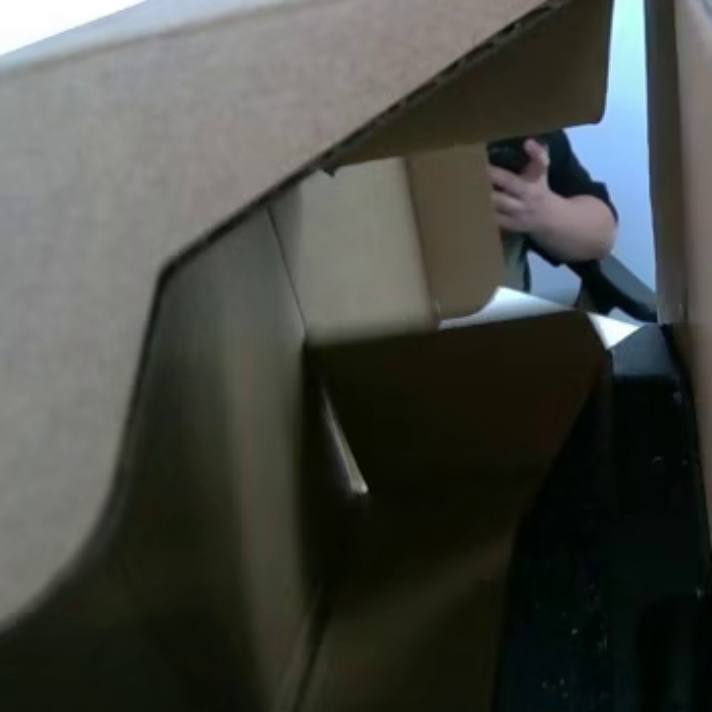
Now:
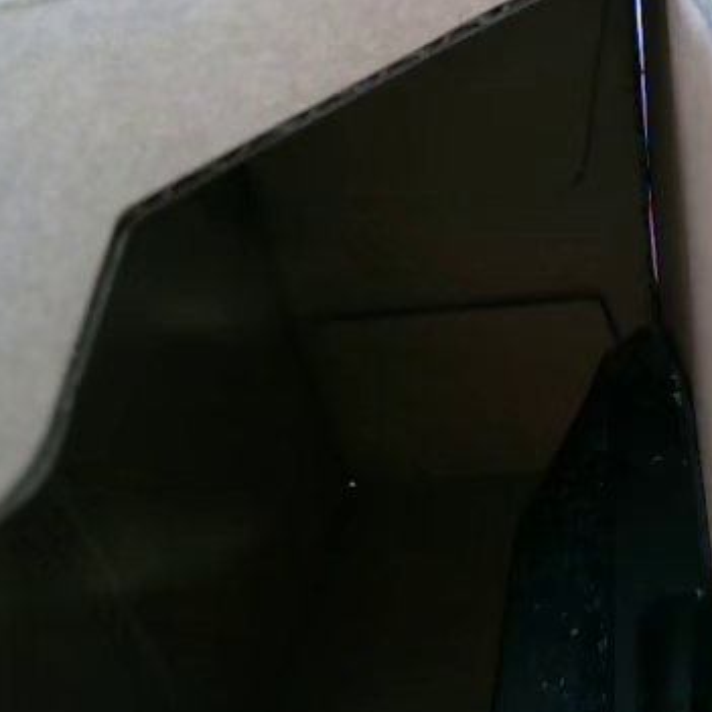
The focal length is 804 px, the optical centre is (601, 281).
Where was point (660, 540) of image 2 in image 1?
on the gripper
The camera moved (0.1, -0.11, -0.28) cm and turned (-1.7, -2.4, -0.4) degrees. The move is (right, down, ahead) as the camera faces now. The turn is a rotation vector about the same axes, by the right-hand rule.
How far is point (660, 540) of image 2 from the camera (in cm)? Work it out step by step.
Same point in image 1: it moves with the camera, so can't triangulate
Estimated depth ≈ 6.6 cm
